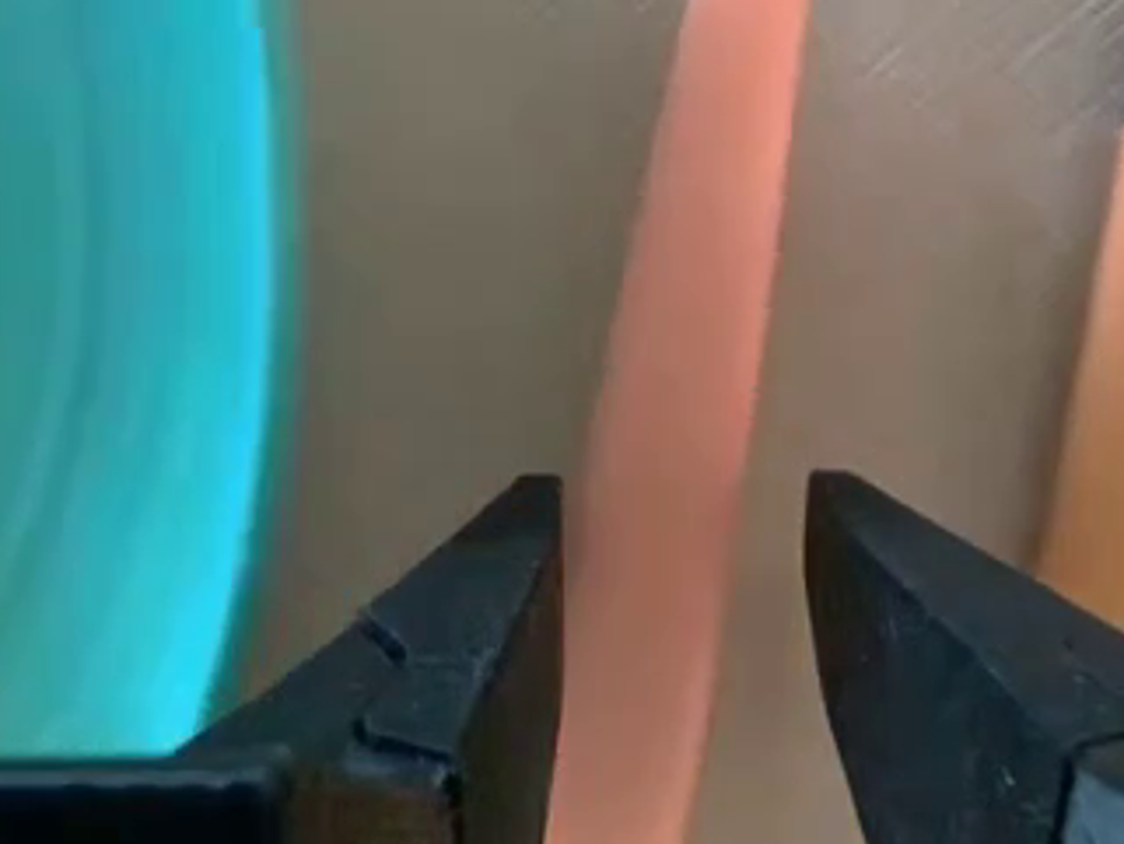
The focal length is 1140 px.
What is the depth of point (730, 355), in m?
0.113
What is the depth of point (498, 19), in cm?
11.6
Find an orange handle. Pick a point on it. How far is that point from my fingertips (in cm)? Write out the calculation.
Where the fingertips would meet: at (693, 521), depth: about 10.9 cm
Orange handle: at (681, 292), depth: about 11.3 cm
Forward = object depth - fingertip depth = 11.3 - 10.9 = 0.4 cm
Right of the fingertips: about -0.1 cm
Down from the fingertips: about -2.2 cm
Distance = sqrt(forward^2 + right^2 + down^2) = sqrt(0.4^2 + (-0.1)^2 + (-2.2)^2) = 2.2 cm
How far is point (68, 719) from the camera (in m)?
0.120
